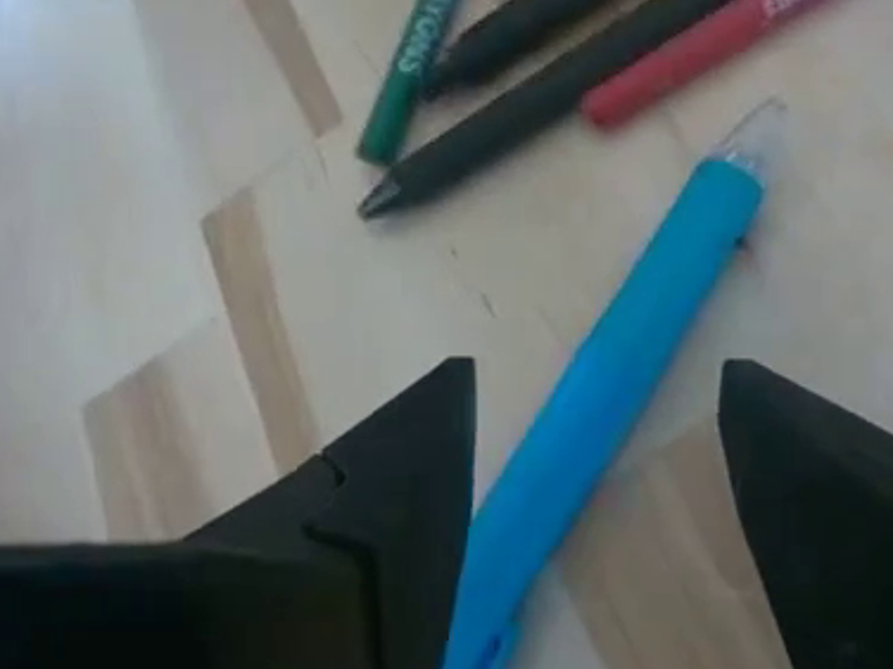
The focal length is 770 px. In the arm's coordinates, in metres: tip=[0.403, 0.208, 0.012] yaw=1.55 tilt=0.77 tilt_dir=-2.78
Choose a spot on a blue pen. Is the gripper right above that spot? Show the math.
Blue pen: at (585, 421)
Going straight down, the gripper lands at: (633, 406)
Error right in the image ~ -0.008 m
Error up in the image ~ -0.002 m
Image right, in the arm's axes = (cos(yaw), sin(yaw)) = (cos(1.55), sin(1.55)) = (0.021, 1.000)
Image up, in the arm's axes = (-sin(yaw), cos(yaw)) = (-1.000, 0.021)
Move = error right * image right + error up * image up = -0.008 * (0.021, 1.000) + (-0.002) * (-1.000, 0.021) = (0.002, -0.008) m
Goal = tip + move = (0.403, 0.208) + (0.002, -0.008) = (0.405, 0.200) m
Distance to move = sqrt(0.002**2 + (-0.008)**2) = 0.008 m
Lined up (within 0.02 m)? 0.008 < 0.02, so yes
